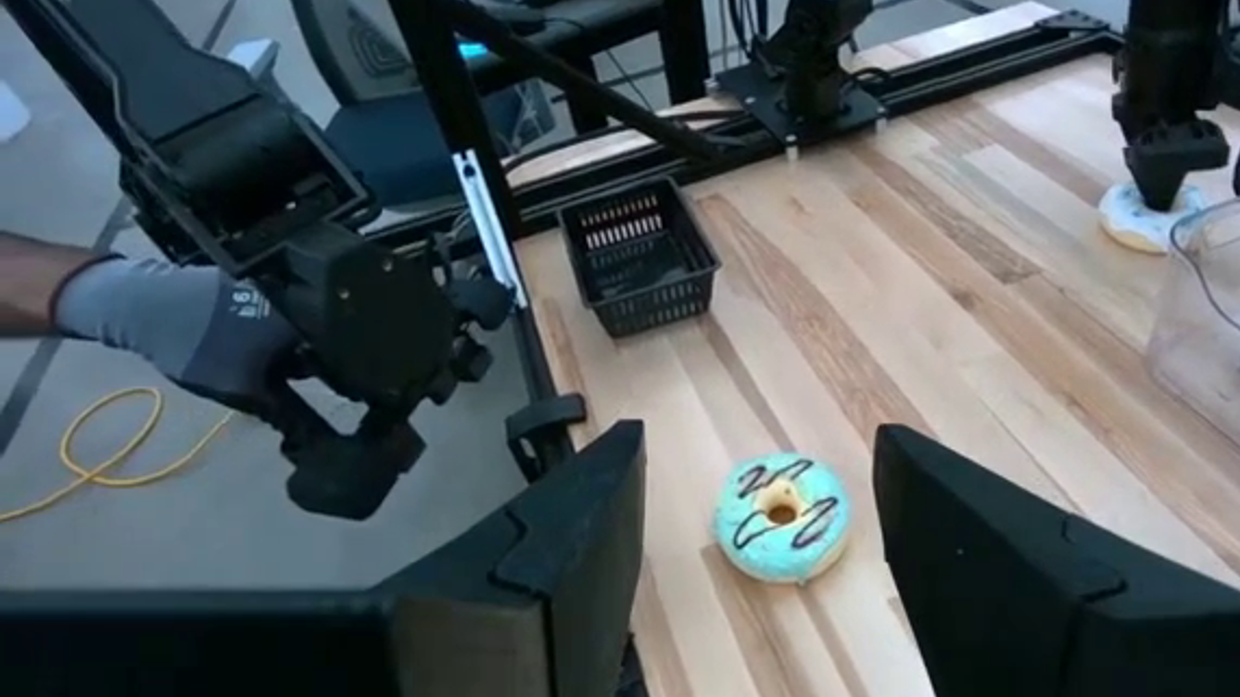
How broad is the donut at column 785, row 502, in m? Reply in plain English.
The donut at column 785, row 502 is approximately 0.078 m in width.
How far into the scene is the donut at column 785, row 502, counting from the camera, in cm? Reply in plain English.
From where the picture was taken, the donut at column 785, row 502 is about 42.9 cm away.
